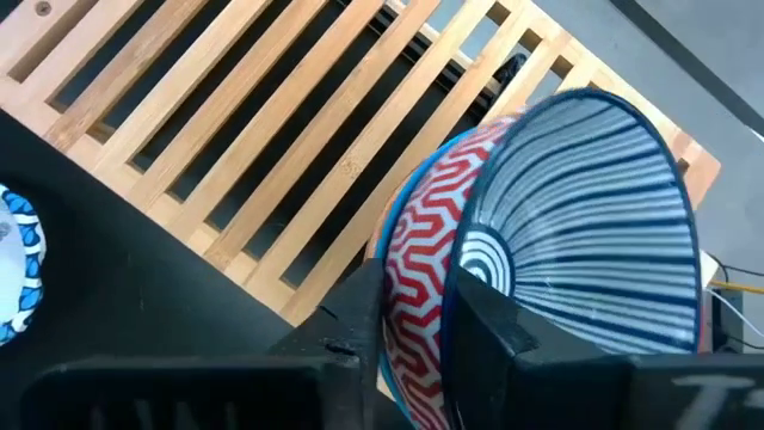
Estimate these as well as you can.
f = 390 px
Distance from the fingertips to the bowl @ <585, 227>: 7.9 centimeters.
